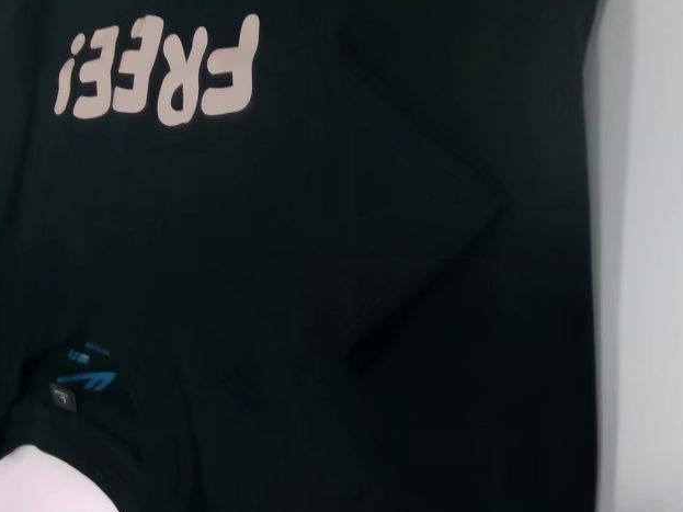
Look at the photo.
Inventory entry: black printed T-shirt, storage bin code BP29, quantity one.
<question>Please tell me the depth of the shirt at column 318, row 266 as seen from the camera.</question>
<answer>26.9 cm</answer>
<question>Please estimate how far the spot at pixel column 557, row 272 lies from the spot at pixel column 401, row 484.</question>
<answer>9.0 cm</answer>
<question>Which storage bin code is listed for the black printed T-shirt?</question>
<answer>BP29</answer>
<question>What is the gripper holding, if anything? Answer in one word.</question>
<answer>Nothing</answer>
<question>How far off is the shirt at column 318, row 266 from the spot at pixel column 273, row 118?</question>
<answer>7.7 cm</answer>
<question>Say how far the spot at pixel column 658, row 440 is from the spot at pixel column 532, row 113.</question>
<answer>11.0 cm</answer>
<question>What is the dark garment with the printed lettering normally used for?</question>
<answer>Wearing on the upper body</answer>
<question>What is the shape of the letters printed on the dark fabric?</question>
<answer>The letters are chunky and rounded, like bubble lettering.</answer>
